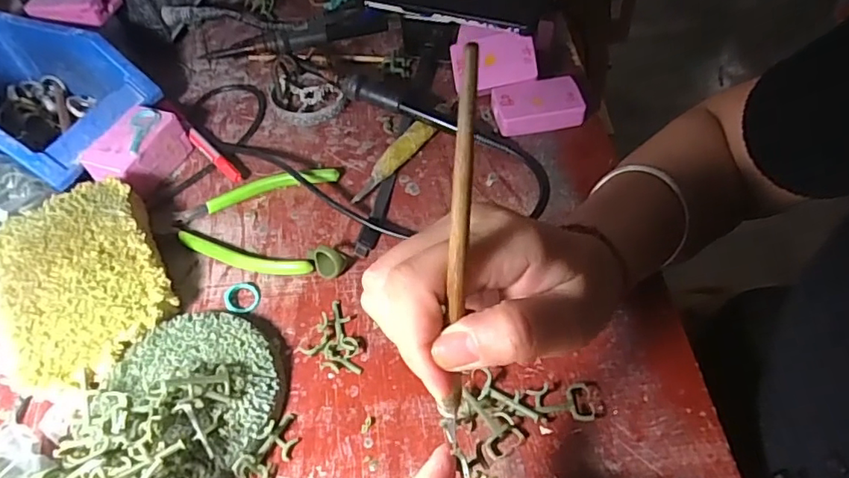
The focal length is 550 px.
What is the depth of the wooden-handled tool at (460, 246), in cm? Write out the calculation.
Edge pixels: (470, 41), (449, 434)
Actual size across the line of sight ≈ 13.5 cm
Size in the image = sqrt((470 - 449)^2 + (434 - 41)^2) = 394 px
Distance from the camera = focal length * actual size / size in the image = 550 * 13.5 / 394 = 18.8 cm
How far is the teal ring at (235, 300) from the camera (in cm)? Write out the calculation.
Edge pixels: (223, 298), (261, 298)
Actual size across the line of sight ≈ 2.6 cm
Size in the image = 261 - 223 = 38 px
Distance from the camera = focal length * actual size / size in the image = 550 * 2.6 / 38 = 37.6 cm
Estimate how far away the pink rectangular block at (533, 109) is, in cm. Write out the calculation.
Edge pixels: (492, 112), (584, 99)
Actual size across the line of sight ≈ 7.7 cm
Size in the image = sqrt((584 - 492)^2 + (112 - 99)^2) = 93 px
Distance from the camera = focal length * actual size / size in the image = 550 * 7.7 / 93 = 45.5 cm
